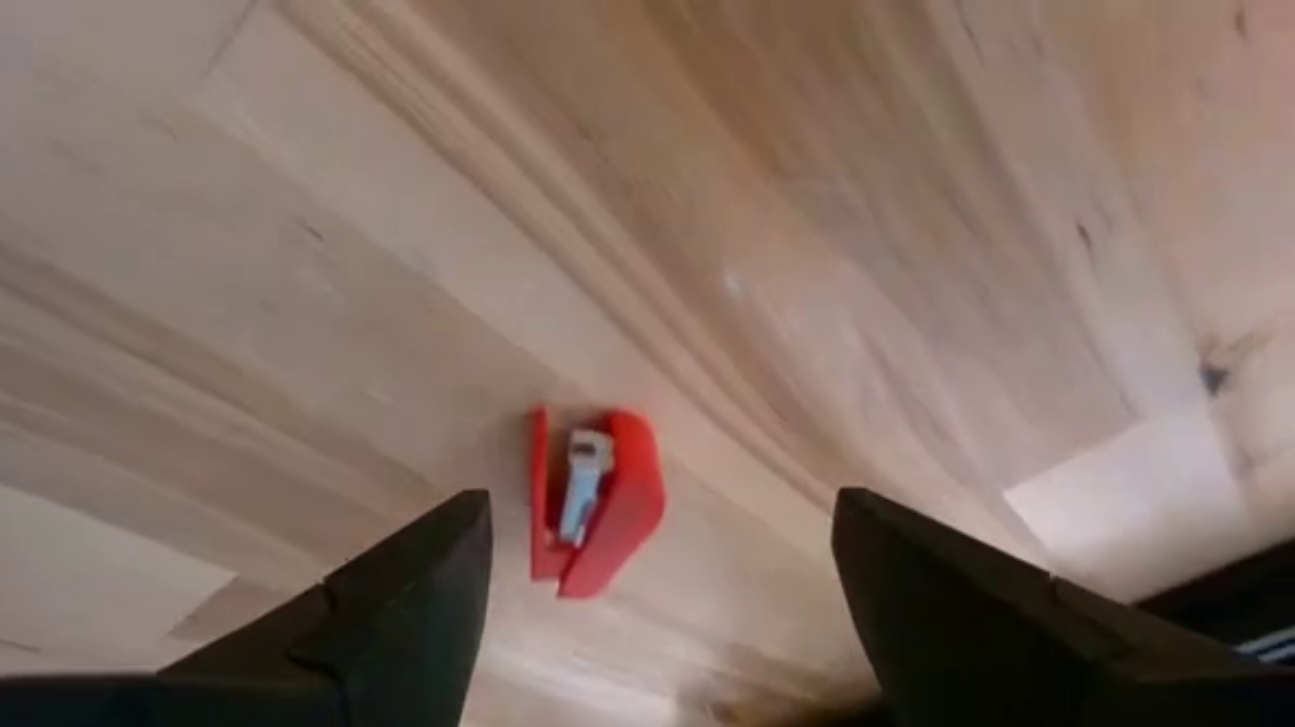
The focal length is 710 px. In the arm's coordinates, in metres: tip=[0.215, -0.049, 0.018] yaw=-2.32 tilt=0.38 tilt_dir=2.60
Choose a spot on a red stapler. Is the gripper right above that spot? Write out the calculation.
Red stapler: pixel (594, 500)
Going straight down, the gripper lands at: (649, 376)
Offset right in the picture ≈ -0.011 m
Offset up in the picture ≈ -0.016 m
Picture right, in the arm's axes = (cos(yaw), sin(yaw)) = (cos(-2.32), sin(-2.32)) = (-0.681, -0.732)
Picture up, in the arm's axes = (-sin(yaw), cos(yaw)) = (0.732, -0.681)
Move = offset right * picture right + offset up * picture up = -0.011 * (-0.681, -0.732) + (-0.016) * (0.732, -0.681) = (-0.004, 0.019) m
Goal = tip + move = (0.215, -0.049) + (-0.004, 0.019) = (0.211, -0.030) m
Length of the move = sqrt((-0.004)^2 + 0.019^2) = 0.019 m
Lined up (within 0.02 m)? 0.019 < 0.02, so yes
